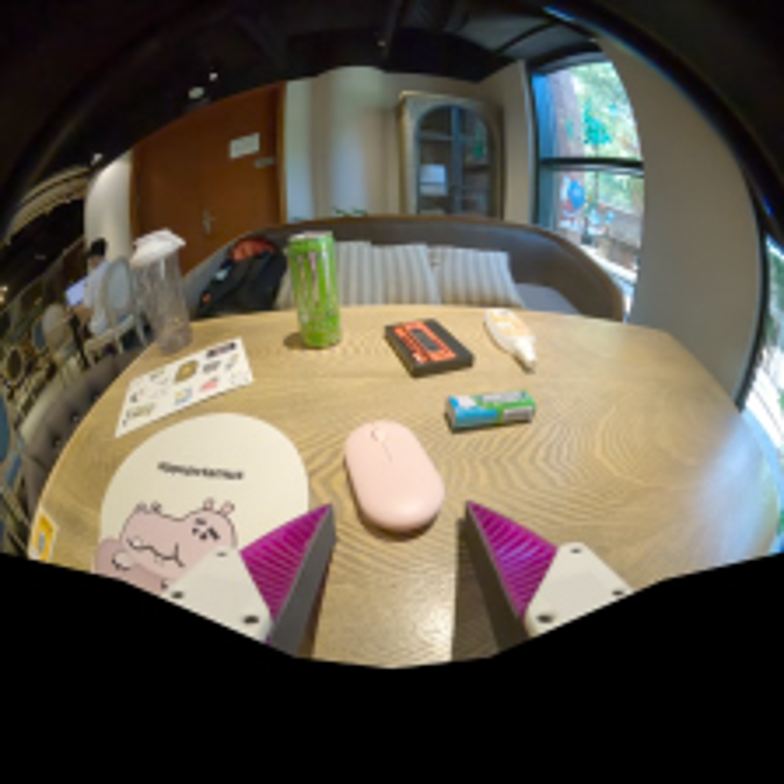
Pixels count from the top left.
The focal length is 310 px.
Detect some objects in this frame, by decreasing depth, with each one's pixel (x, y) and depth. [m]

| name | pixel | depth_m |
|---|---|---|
| glass door cabinet | [449, 148] | 1.865 |
| striped cushion | [351, 257] | 1.132 |
| black backpack | [246, 285] | 1.093 |
| striped cushion | [460, 274] | 1.085 |
| striped cushion | [407, 278] | 1.068 |
| black and red cassette | [425, 348] | 0.364 |
| white sticker sheet | [166, 390] | 0.334 |
| green beverage can | [313, 253] | 0.324 |
| clear plastic cup | [155, 257] | 0.322 |
| blue and green pack | [498, 407] | 0.262 |
| round white mouse pad | [194, 488] | 0.209 |
| pink computer mouse | [397, 488] | 0.199 |

